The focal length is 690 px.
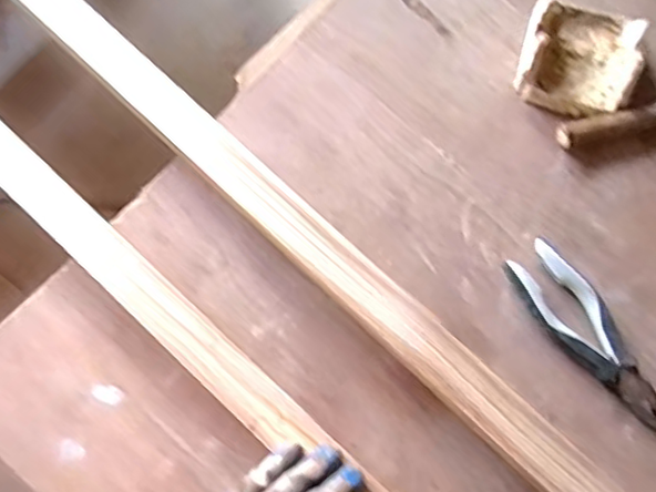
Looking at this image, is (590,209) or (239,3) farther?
(239,3)

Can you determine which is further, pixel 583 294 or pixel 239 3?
pixel 239 3

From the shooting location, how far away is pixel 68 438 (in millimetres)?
611

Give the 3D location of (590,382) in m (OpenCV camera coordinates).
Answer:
(0.240, 0.125, 0.612)

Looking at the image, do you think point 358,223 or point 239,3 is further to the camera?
point 239,3

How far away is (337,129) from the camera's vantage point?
70.0 centimetres

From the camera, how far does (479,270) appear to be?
2.130 feet

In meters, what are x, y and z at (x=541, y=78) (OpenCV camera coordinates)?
(0.215, -0.168, 0.690)

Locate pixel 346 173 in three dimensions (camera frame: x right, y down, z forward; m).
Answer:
(0.019, -0.072, 0.687)

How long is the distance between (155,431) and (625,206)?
0.490 m

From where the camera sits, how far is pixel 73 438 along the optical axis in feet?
2.005

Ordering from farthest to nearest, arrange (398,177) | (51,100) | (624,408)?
(51,100) > (398,177) > (624,408)

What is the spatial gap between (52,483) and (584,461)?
45.7cm

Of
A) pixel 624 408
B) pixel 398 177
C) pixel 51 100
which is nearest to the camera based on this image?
pixel 624 408

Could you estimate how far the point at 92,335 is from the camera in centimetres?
64.9

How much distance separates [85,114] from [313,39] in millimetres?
957

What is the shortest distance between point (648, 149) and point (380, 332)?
1.065ft

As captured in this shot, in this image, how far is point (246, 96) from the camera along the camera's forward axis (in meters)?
0.713

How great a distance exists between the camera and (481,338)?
24.87 inches

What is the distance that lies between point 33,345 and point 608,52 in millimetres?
627

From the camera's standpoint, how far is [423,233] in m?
0.663

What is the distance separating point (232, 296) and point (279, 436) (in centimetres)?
15.2

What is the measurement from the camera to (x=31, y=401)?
62.4cm
